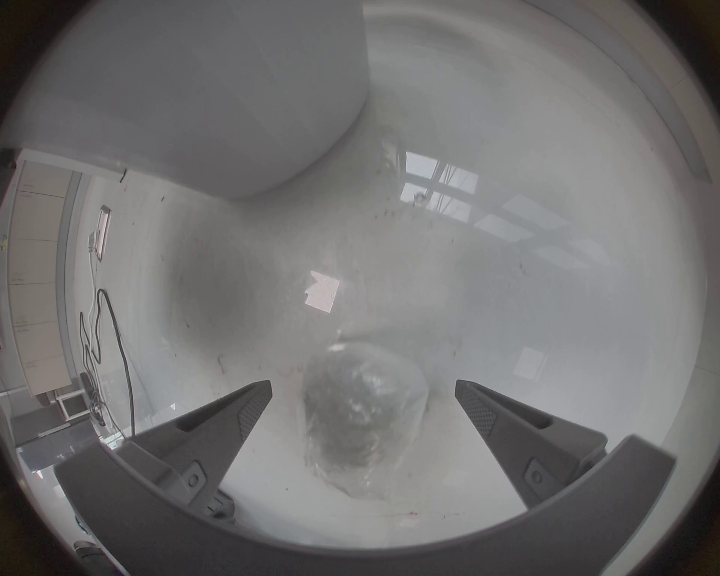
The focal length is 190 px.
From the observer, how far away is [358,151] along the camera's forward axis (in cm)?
11.7

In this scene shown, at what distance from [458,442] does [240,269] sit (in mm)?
209

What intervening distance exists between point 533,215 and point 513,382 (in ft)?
0.378

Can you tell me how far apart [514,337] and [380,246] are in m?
0.107

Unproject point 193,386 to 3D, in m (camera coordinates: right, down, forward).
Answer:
(-0.171, 0.101, 0.147)

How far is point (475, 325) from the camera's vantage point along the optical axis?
0.109 metres

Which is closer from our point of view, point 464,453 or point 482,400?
point 482,400

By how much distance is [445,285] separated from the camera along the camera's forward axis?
0.366 feet

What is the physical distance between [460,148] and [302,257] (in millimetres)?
131

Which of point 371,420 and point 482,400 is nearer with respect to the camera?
point 482,400

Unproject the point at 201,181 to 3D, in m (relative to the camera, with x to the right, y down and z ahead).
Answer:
(-0.086, -0.058, 0.079)

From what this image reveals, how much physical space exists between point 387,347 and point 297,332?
6.1 cm

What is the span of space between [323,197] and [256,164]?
48 millimetres

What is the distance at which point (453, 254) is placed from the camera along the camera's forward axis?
110 millimetres

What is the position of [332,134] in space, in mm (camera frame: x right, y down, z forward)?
(-17, -93, 99)

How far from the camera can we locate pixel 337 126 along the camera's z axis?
96 mm

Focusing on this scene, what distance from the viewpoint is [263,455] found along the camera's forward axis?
137mm

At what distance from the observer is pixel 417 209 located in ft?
0.369

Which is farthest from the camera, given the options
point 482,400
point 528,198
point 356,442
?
point 356,442

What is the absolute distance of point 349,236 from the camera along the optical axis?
0.120 metres

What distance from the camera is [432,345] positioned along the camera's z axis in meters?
0.114

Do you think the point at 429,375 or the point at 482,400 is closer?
the point at 482,400

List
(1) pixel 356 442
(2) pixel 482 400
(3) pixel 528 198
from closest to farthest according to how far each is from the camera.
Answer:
(2) pixel 482 400, (3) pixel 528 198, (1) pixel 356 442
